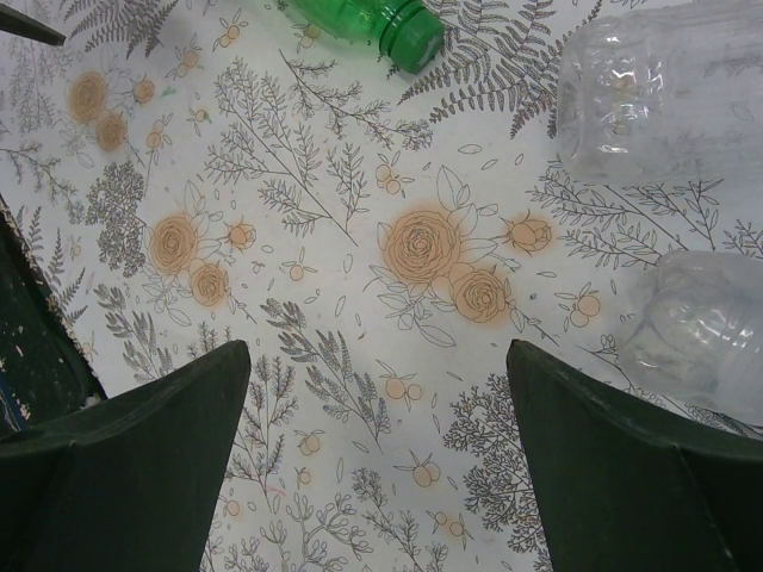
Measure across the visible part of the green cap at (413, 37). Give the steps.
Actual size ≈ 2.6 cm
Edge pixels: (394, 21), (433, 55)
Apparent size = √((433 − 394)² + (55 − 21)²) = 52 px
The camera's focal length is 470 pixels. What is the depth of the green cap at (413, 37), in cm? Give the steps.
Depth = focal length × actual size / apparent size = 470 × 2.6 / 52 = 23.5 cm
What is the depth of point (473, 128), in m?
0.247
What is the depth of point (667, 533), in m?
0.066
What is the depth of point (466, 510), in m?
0.236
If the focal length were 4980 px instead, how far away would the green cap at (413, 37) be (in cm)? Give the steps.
Depth = focal length × actual size / apparent size = 4980 × 2.6 / 52 = 249.0 cm
